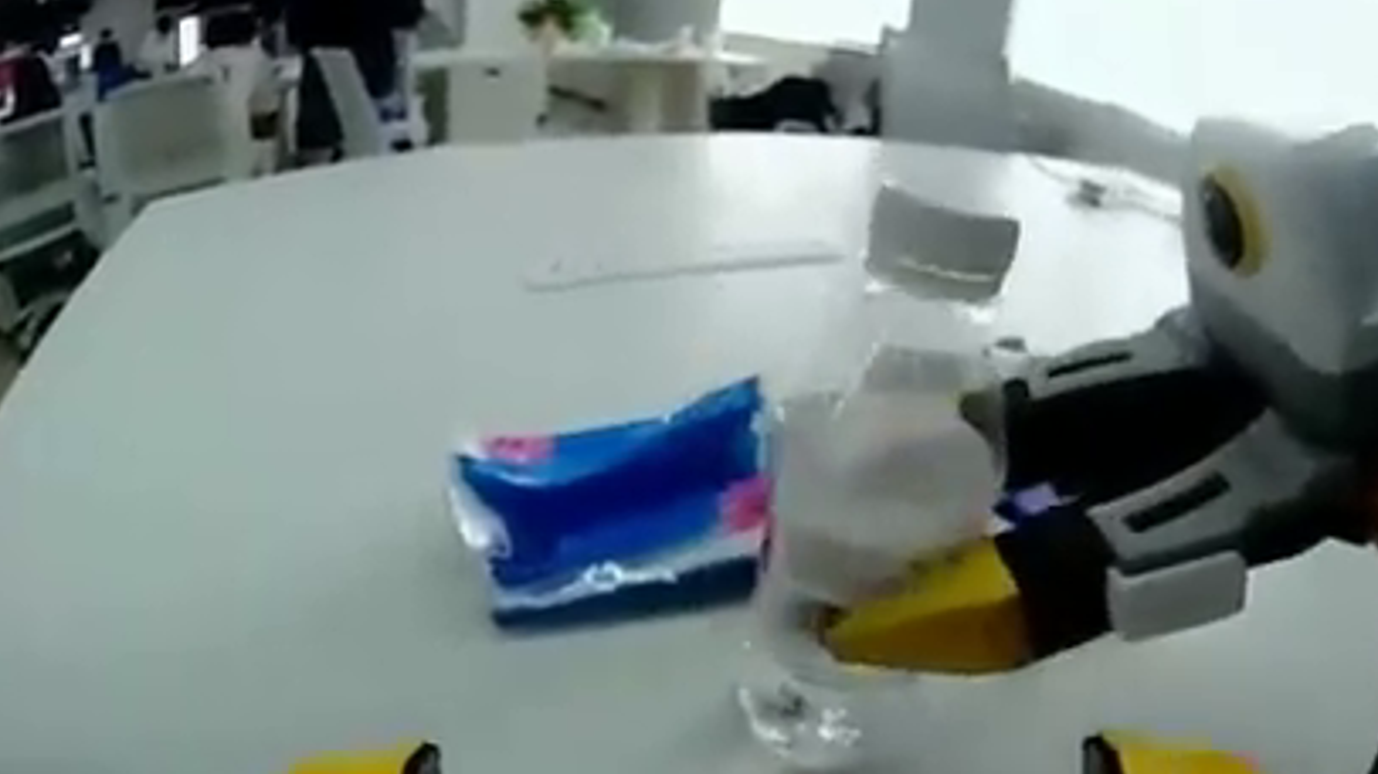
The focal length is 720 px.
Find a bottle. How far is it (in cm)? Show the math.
Location: (884, 476)
Opposite edges: (768, 453), (990, 517)
Apparent size = sqrt((990 - 768)**2 + (517 - 453)**2) = 231 px
True size ~ 5.4 cm
Depth = focal length * true size / apparent size = 720 * 5.4 / 231 = 16.8 cm
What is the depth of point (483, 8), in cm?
457.9
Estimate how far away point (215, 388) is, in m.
0.362
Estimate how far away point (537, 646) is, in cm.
25.0
